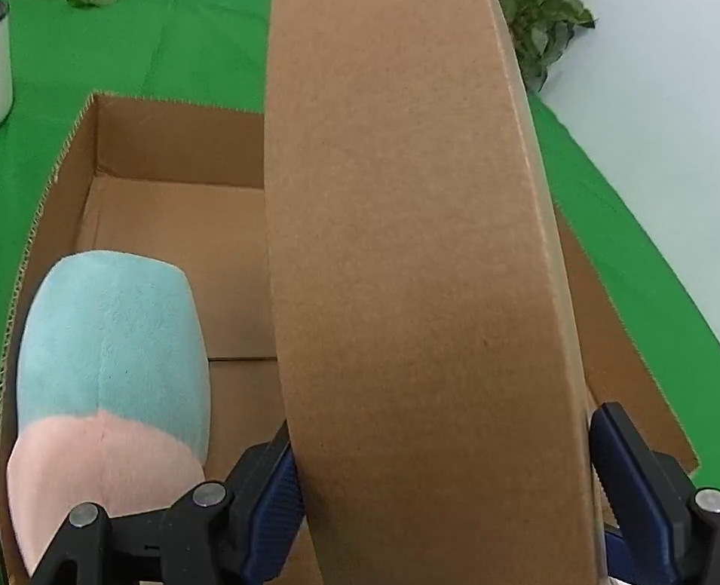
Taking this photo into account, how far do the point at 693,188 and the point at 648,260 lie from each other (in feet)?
0.55

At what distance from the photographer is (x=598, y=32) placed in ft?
2.72

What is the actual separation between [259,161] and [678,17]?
33.72 inches

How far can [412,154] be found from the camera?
0.304 feet

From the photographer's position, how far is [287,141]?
10.6 cm

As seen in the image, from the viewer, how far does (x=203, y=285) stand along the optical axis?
0.33 meters

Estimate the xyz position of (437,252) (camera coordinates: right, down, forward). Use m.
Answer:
(0.015, -0.008, 0.089)

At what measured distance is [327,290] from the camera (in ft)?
0.32

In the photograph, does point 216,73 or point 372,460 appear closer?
point 372,460

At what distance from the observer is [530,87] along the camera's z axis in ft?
3.21

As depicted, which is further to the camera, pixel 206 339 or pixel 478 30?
pixel 206 339

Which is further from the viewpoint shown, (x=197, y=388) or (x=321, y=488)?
(x=197, y=388)

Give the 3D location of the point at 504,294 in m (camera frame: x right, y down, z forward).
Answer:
(0.027, 0.000, 0.084)

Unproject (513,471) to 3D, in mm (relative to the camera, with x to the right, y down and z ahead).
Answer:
(28, 35, 81)

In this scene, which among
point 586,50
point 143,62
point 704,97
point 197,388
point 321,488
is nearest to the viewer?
point 321,488

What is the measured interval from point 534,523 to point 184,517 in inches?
2.62

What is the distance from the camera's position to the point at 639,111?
0.75m

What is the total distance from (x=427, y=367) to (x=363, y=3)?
8.8cm

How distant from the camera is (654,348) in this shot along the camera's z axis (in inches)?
20.17

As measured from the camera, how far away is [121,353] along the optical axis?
0.17m

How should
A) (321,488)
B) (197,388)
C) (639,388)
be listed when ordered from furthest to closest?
(639,388), (197,388), (321,488)

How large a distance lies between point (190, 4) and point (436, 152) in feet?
2.42

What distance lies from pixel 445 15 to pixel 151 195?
0.33m
